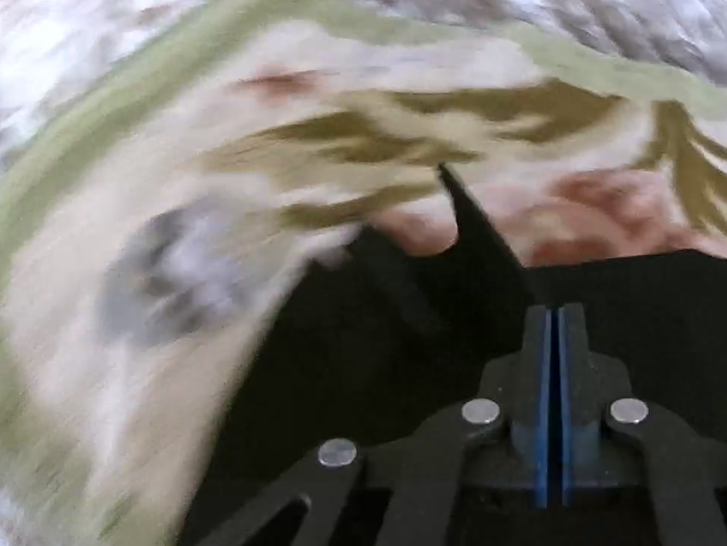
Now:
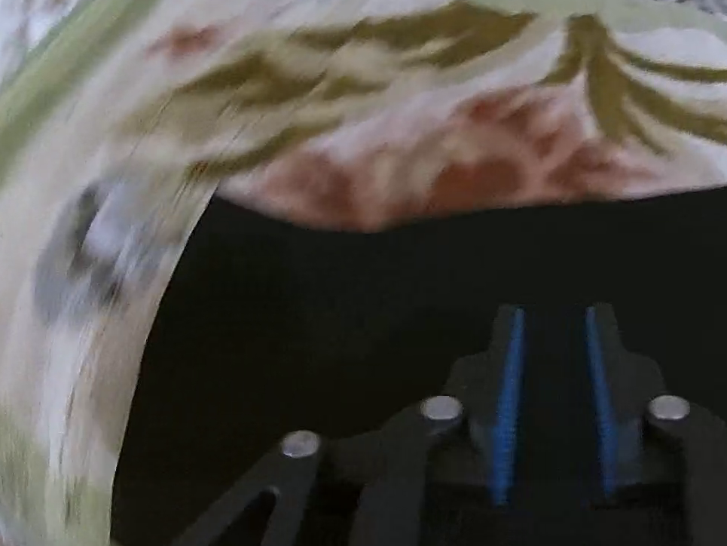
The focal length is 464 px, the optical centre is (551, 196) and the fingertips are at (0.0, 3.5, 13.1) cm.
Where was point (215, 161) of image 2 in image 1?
[312, 209]
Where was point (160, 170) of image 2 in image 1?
[251, 209]
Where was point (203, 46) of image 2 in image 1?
[296, 91]
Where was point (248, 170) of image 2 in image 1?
[346, 223]
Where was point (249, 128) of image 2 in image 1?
[347, 182]
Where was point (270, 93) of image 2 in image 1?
[368, 149]
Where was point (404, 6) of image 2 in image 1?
[499, 79]
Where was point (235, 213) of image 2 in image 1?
[332, 263]
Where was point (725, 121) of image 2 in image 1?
out of view
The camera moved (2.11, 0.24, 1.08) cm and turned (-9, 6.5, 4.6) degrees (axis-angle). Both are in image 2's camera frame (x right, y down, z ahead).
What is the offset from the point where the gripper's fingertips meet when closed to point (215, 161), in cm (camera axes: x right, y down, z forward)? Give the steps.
Match in image 1: (312, 209)
Lens distortion: too large to triangulate
Depth by eye ≈ 17.7 cm
Right of the camera ≈ -15.9 cm
Down from the camera ≈ -1.6 cm
Offset = (right, down, depth) − fingertips = (-15.9, -1.6, 17.7) − (0.0, 3.5, 13.1) = (-15.9, -5.1, 4.6) cm
Is that point where the fingertips would close? no
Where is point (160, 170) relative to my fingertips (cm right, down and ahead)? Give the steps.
Match in image 1: (251, 209)
Lens distortion: too large to triangulate
Depth by eye ≈ 16.1 cm
Right of the camera ≈ -18.5 cm
Down from the camera ≈ -1.2 cm
Offset = (right, down, depth) − fingertips = (-18.5, -1.2, 16.1) − (0.0, 3.5, 13.1) = (-18.5, -4.7, 3.0) cm
Is that point where the fingertips would close? no
